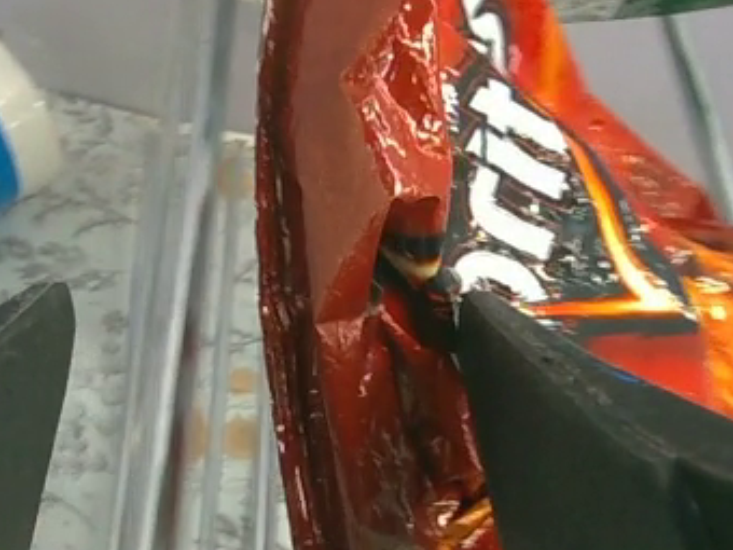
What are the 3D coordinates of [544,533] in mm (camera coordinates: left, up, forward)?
(-22, -33, 113)

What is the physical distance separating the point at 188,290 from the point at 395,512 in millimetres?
98

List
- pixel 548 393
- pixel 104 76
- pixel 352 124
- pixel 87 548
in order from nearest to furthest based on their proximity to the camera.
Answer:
1. pixel 548 393
2. pixel 352 124
3. pixel 87 548
4. pixel 104 76

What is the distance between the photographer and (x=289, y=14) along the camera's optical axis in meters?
0.145

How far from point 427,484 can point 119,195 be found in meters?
0.518

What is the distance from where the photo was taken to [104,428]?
21.00 inches

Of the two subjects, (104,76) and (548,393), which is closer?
(548,393)

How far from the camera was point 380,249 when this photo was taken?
0.143 meters

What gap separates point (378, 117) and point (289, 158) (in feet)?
0.053

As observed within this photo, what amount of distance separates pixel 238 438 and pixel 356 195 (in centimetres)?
45.1

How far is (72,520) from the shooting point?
19.76 inches

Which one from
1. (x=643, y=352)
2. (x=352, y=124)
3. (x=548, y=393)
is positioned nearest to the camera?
(x=548, y=393)

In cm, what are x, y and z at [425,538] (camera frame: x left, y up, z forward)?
(-0.9, -4.2, 14.2)

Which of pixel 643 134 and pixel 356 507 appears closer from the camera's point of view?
pixel 356 507

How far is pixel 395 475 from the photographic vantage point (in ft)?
0.458

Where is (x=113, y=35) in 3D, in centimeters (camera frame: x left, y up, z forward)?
(18.4, 17.3, 58.7)

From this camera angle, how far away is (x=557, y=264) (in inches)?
6.39

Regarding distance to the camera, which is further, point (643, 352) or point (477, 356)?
point (643, 352)

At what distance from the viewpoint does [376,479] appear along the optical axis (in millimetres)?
138

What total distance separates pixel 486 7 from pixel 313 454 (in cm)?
9.9

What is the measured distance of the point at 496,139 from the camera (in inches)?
6.51

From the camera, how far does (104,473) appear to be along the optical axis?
52.1 centimetres
